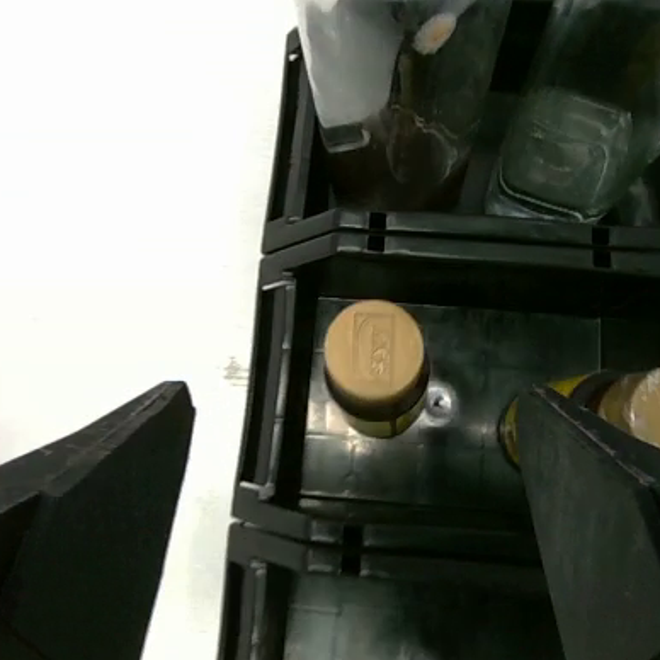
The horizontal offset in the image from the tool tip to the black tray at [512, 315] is 80 mm right.
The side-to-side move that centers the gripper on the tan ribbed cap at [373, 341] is 6 mm right.
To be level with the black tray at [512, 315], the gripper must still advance 132 mm.
